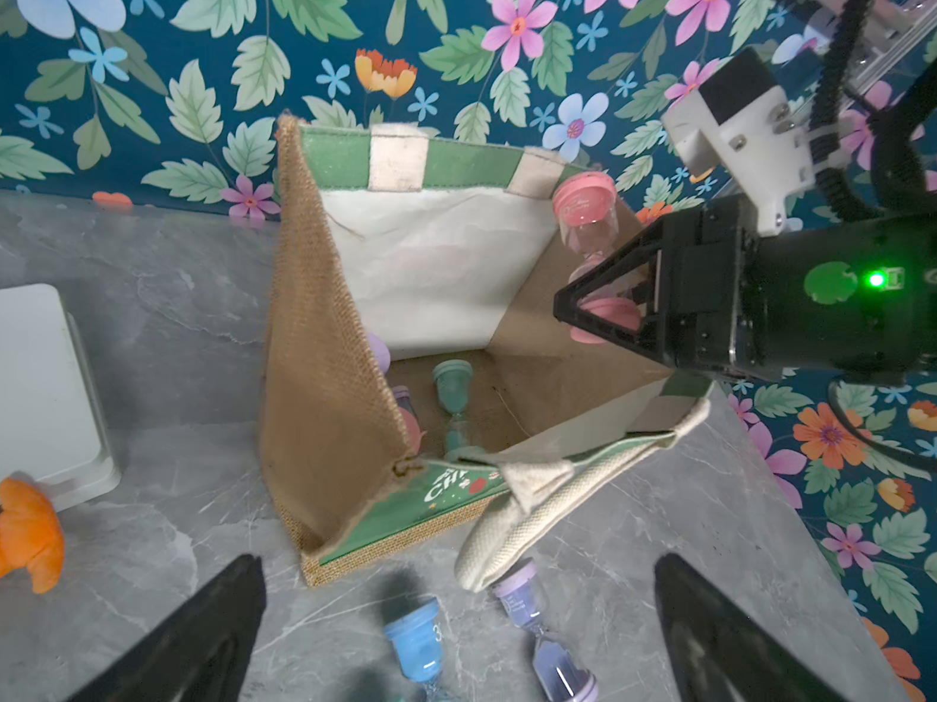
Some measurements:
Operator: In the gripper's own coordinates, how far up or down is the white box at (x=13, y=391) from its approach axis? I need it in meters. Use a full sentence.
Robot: The up/down offset of the white box at (x=13, y=391) from the tool axis, in the gripper's own frame, is 0.046 m down.
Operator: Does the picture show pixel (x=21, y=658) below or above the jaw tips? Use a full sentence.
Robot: In the picture, pixel (x=21, y=658) is below the jaw tips.
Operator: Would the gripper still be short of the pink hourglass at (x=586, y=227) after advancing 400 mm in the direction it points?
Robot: no
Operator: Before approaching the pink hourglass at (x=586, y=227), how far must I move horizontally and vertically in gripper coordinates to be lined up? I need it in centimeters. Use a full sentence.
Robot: The alignment correction needed for the pink hourglass at (x=586, y=227) in gripper coordinates is 8.3 cm right and 3.3 cm up.
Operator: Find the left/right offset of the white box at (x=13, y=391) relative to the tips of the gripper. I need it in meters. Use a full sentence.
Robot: The side offset from the fingertips to the white box at (x=13, y=391) works out to 0.282 m left.
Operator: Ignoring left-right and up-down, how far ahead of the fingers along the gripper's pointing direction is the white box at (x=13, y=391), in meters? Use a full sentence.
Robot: Counting only the direction the gripper points, the white box at (x=13, y=391) is ahead of the jaw tips by 0.147 m.
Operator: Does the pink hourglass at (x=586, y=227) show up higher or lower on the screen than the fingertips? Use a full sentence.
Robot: In the image, the pink hourglass at (x=586, y=227) appears higher than the fingertips.
